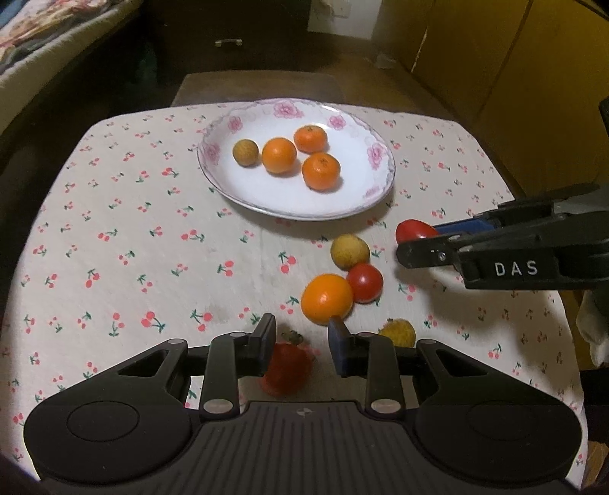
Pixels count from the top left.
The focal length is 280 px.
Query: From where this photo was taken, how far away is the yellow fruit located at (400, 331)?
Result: 0.18 meters.
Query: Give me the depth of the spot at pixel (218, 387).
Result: 0.07 meters.
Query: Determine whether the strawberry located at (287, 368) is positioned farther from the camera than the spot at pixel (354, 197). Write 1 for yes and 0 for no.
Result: 0
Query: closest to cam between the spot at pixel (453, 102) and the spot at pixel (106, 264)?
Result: The spot at pixel (106, 264).
